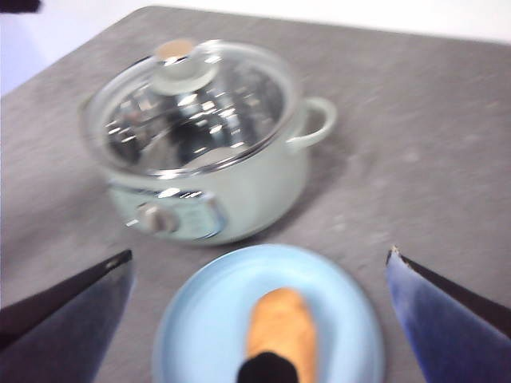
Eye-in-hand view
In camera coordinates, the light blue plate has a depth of 354 millimetres.
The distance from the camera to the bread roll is 298 millimetres.
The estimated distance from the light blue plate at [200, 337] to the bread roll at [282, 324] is 101 millimetres.
